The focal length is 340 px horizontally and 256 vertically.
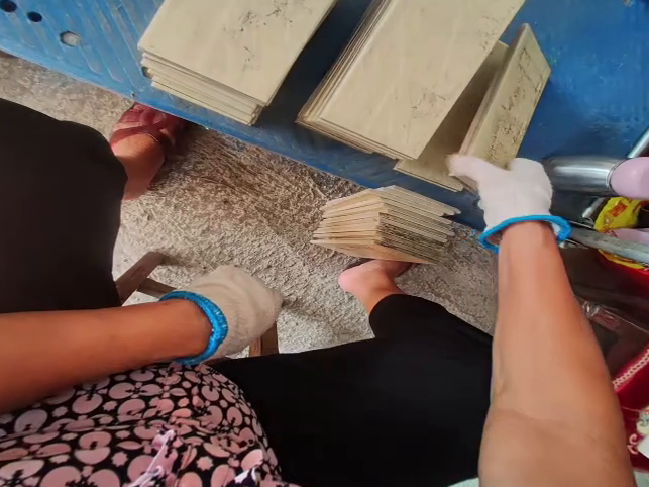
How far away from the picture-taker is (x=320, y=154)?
0.417m

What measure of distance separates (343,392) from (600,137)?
0.593 meters

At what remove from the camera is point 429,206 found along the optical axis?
0.442 metres

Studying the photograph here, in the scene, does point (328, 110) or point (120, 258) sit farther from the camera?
point (120, 258)

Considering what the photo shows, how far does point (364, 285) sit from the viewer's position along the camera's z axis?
620mm

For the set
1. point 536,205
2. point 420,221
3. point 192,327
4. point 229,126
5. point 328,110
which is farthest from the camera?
point 420,221

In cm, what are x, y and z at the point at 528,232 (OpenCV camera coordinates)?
(18.3, -1.5, 31.3)

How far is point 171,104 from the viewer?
1.165ft

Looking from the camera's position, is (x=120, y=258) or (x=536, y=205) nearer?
(x=536, y=205)

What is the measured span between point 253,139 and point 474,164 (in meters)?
0.253

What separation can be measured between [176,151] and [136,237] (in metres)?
0.215

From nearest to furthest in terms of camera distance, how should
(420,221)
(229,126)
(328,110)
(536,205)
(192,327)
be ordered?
(192,327)
(328,110)
(536,205)
(229,126)
(420,221)

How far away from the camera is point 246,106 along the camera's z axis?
0.969 feet

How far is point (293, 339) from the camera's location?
78.8cm

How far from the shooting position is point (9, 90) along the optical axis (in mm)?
451

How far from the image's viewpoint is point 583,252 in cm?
89.7

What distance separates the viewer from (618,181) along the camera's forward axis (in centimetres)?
40.8

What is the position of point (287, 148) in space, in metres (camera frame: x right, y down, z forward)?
(-0.047, -0.155, 0.403)

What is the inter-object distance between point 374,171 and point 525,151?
0.227 meters

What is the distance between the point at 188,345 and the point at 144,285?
0.342 metres

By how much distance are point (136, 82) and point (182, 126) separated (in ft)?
0.576

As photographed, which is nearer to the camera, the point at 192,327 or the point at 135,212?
the point at 192,327

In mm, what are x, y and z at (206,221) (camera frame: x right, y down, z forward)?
(-218, -55, 616)
